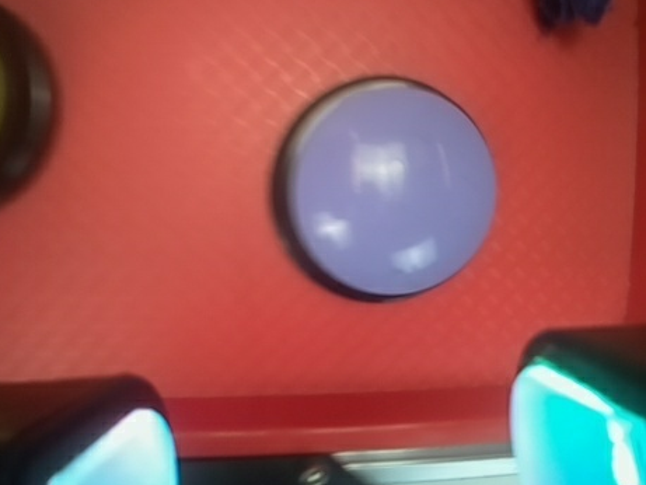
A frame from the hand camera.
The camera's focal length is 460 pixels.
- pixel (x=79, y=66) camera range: 17.3 cm
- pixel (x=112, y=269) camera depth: 18.3 cm
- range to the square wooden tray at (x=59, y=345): not in this picture
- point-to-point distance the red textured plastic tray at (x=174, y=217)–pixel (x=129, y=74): 5.7 cm
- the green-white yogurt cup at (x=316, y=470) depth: no green-white yogurt cup visible
